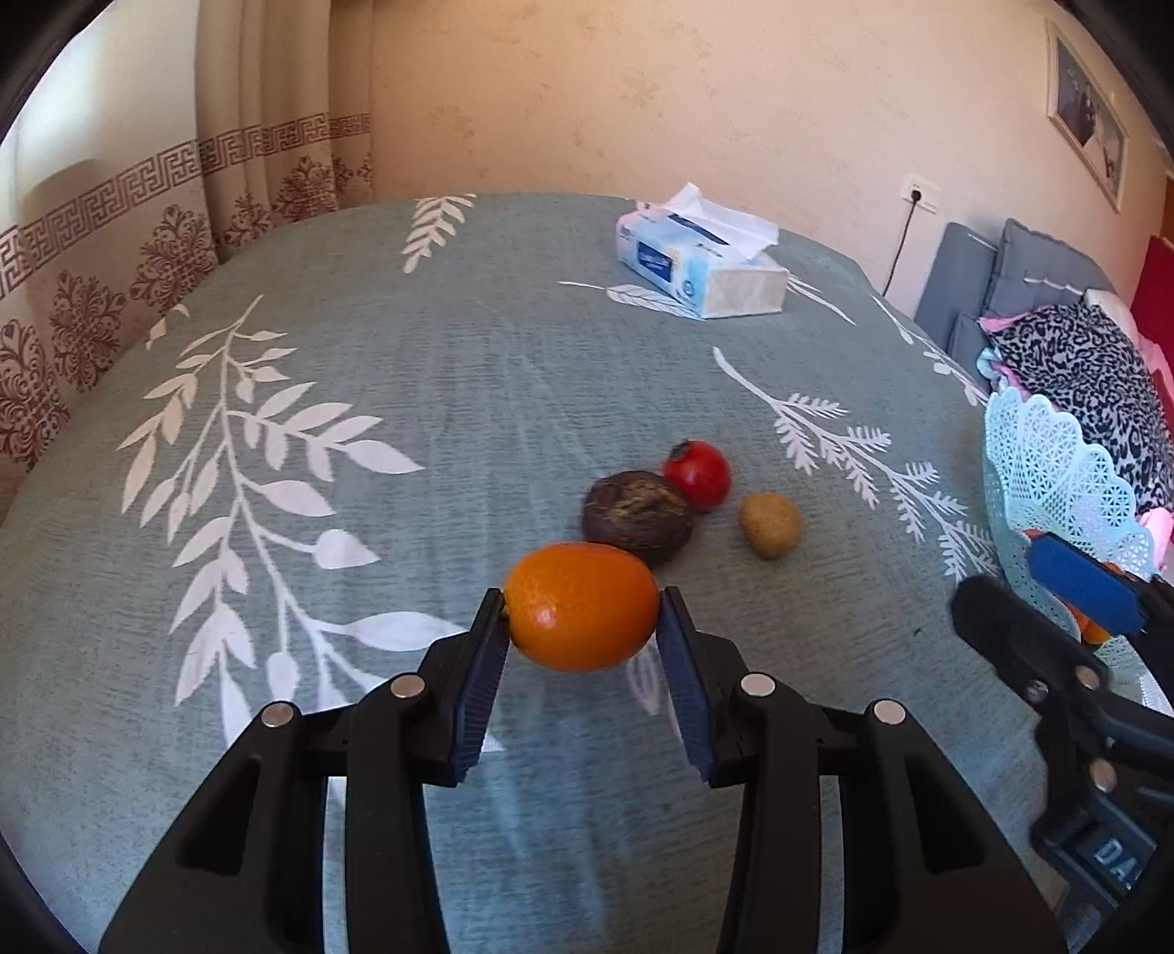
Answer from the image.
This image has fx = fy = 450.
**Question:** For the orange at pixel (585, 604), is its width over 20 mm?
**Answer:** yes

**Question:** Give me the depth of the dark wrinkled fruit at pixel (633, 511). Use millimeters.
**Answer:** 159 mm

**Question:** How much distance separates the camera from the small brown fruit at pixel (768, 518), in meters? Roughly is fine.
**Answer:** 0.17 m

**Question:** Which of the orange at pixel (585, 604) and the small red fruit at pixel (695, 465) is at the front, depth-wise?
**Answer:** the orange

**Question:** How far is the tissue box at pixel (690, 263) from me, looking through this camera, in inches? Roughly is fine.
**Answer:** 11 in

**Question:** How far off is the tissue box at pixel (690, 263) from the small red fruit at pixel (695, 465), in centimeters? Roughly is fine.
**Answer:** 19 cm

